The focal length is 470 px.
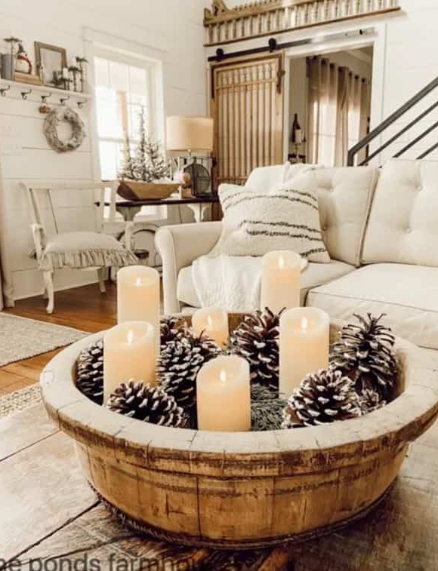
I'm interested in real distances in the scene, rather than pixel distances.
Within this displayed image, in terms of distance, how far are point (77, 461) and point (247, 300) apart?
1172mm

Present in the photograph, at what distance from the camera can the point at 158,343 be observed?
750 millimetres

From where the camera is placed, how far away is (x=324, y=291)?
68.9 inches

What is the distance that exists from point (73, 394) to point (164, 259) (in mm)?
1511

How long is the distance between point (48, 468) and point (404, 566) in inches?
18.3

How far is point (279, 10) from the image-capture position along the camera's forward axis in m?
4.55

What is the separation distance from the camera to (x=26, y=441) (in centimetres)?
74

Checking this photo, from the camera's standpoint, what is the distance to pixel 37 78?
10.9ft

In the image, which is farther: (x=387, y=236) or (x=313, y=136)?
(x=313, y=136)

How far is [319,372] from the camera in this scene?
1.98 feet

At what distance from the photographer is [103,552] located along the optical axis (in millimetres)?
524

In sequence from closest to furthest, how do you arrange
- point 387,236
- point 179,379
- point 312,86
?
point 179,379 < point 387,236 < point 312,86

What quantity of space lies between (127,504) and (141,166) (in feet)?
12.4

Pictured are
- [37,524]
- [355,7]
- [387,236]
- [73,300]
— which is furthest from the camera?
[355,7]

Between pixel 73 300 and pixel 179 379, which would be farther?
pixel 73 300

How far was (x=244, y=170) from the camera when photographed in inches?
200

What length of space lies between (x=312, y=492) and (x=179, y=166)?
15.2 feet

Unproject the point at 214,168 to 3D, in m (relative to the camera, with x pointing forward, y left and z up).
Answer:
(5.22, 0.06, 1.31)

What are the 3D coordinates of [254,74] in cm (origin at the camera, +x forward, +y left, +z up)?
(481, -37, 219)

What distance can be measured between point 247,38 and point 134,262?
2885 mm

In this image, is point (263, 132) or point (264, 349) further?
point (263, 132)

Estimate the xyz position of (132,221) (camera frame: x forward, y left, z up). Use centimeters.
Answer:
(370, 68, 51)

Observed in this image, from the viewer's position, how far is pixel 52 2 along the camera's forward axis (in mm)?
3462
